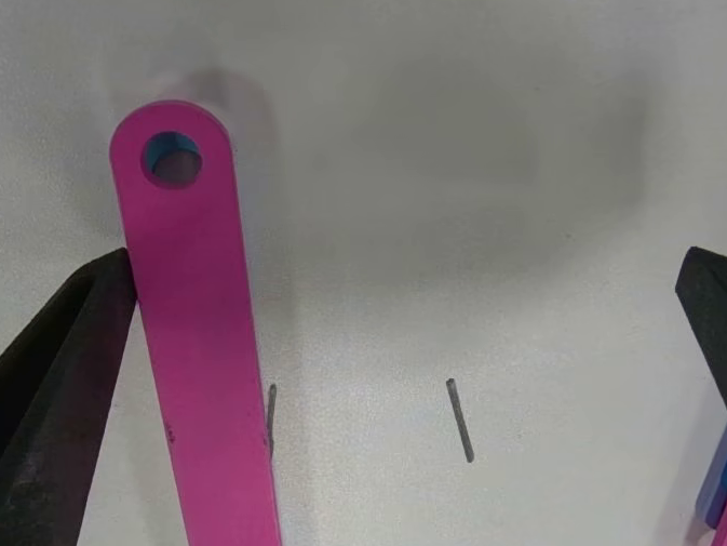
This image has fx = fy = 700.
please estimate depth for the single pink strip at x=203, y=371 133 millimeters.
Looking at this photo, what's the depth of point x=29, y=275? 129 millimeters.
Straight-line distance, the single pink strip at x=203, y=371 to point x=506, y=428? 73 millimeters.
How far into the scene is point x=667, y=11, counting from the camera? 130 millimeters.
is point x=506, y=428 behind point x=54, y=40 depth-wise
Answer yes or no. Yes.
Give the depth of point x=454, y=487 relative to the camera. 168 millimeters.
